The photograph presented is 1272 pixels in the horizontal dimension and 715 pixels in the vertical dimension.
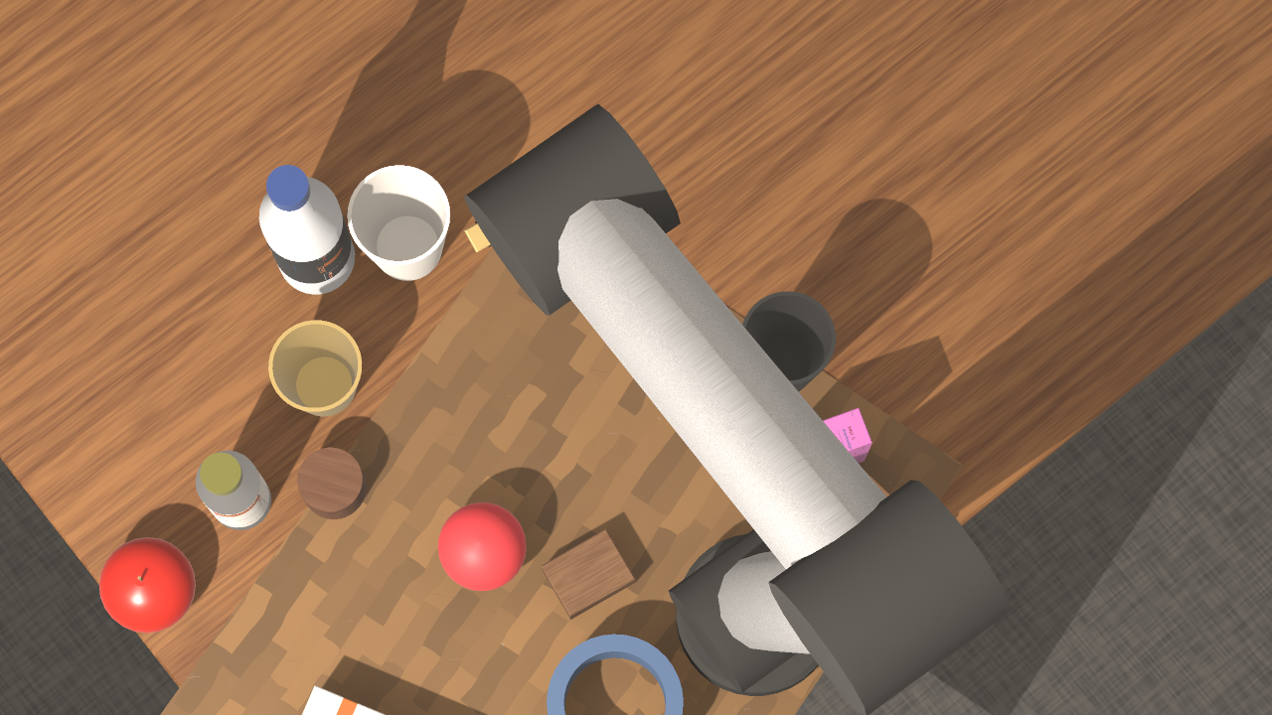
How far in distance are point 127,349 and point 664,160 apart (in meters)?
0.442

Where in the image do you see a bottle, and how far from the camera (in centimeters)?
[306, 231], 247.0 centimeters

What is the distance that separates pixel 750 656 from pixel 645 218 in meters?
0.494

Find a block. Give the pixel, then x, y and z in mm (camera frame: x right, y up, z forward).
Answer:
(588, 574), at (-36, -164, 2562)

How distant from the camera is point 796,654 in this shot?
2.540 metres

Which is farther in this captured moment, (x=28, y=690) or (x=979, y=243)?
(x=28, y=690)

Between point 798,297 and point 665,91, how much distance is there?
0.237 meters

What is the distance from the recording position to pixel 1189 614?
331.6 centimetres

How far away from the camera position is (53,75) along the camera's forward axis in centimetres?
266.3

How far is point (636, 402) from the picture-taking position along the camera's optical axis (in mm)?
2612

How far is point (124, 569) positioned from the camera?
99.37 inches

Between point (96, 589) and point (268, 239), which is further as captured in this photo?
point (96, 589)

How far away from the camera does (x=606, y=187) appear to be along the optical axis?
206.1 cm

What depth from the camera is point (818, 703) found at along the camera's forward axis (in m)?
3.299

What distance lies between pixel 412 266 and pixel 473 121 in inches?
6.50

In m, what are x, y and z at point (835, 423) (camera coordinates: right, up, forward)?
(0.148, -0.049, 2.520)

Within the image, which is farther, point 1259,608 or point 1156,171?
point 1259,608

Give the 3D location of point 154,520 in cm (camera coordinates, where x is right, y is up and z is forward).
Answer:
(-36.9, -12.5, 259.6)

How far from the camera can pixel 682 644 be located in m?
2.562
